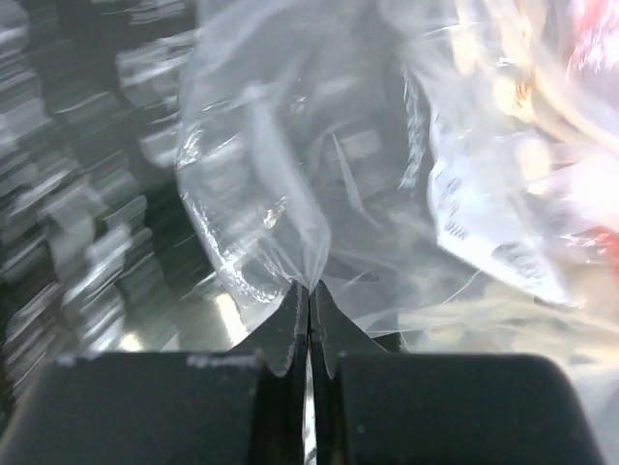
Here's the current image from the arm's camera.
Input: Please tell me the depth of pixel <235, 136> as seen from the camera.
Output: 24.9 centimeters.
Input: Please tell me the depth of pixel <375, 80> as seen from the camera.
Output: 23.7 centimeters.
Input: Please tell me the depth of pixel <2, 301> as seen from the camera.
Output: 28.4 centimeters.
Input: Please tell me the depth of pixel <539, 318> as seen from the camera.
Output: 23.9 centimeters.
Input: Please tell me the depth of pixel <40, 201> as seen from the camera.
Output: 26.8 centimeters.
